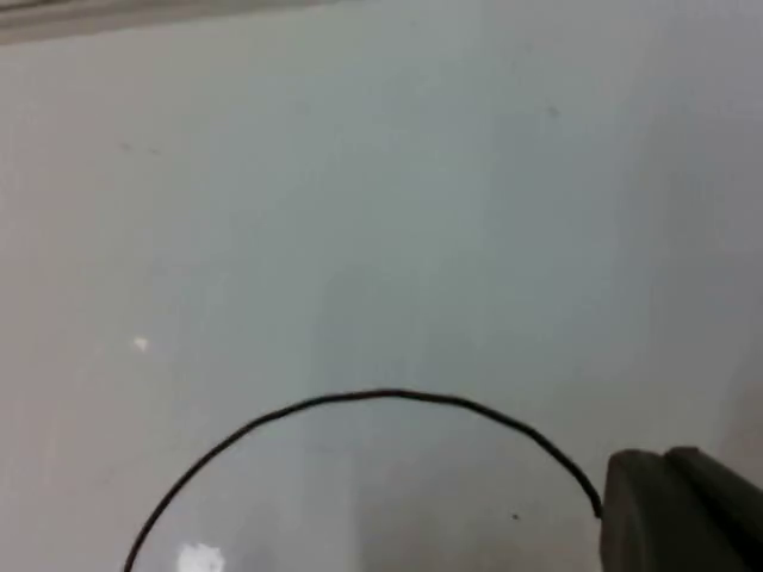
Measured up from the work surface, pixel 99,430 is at 0.0 centimeters.
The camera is 16.7 centimeters above the work surface.
